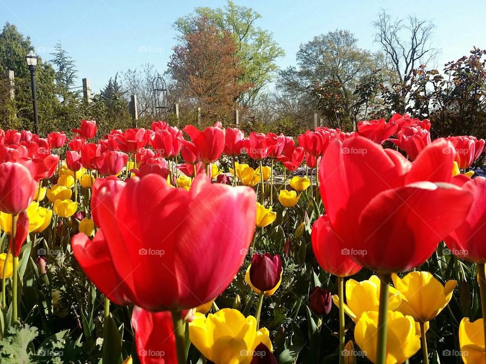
**Question:** How much distance separates the camera from the tulip bud near (265, 271), in centimeters? Digits only.
**Answer:** 83.4

**Question:** How far away from the viewer does point (226, 207) sit, in centimeters? Digits only.
**Answer:** 52.3

**Question:** What's the z-distance of the yellow tulip near (365, 297) from the camera, in centimeters? Digits only.
**Answer:** 73.3

**Question:** Tell me the distance between the yellow tulip near (365, 297) and the green stem near (14, 289). In centimeters, please. Digits only.
**Answer:** 50.4

**Question:** Okay, how far behind point (385, 208) does point (38, 294) sit, in centimeters? Digits only.
**Answer:** 57.8

**Question:** The green stem near (14, 289) is how far from the camera, in centimeters? Digits only.
**Answer:** 92.6

**Question:** What's the range from the camera to point (202, 216), in centimeters? Digits only.
**Answer:** 52.1

